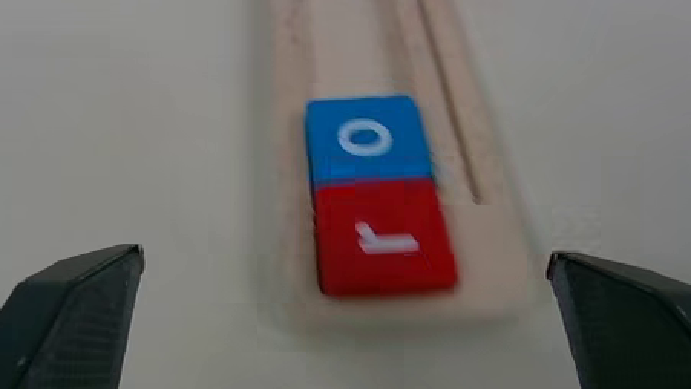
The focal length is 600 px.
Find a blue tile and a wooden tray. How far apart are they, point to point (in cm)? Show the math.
Blue tile: pixel (362, 138), depth: about 15.5 cm
Wooden tray: pixel (365, 22), depth: about 20.1 cm
Difference in the image plane: about 4.7 cm
Depth difference = 20.1 - 15.5 = 4.6 cm
Straight-line distance = sqrt(difference in the image plane^2 + depth difference^2) = sqrt(4.7^2 + 4.6^2) = 6.6 cm
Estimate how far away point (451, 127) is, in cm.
17.5
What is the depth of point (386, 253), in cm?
13.9
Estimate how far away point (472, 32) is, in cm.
19.9
